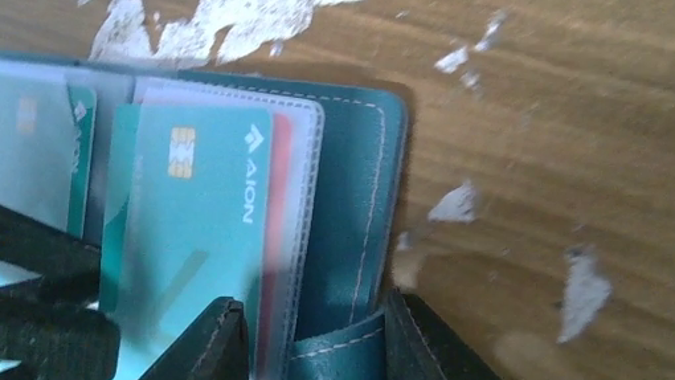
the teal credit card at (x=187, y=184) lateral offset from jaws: Left 2.7 cm.
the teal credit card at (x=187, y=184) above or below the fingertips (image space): Above.
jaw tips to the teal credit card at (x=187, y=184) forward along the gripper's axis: 2.3 cm.
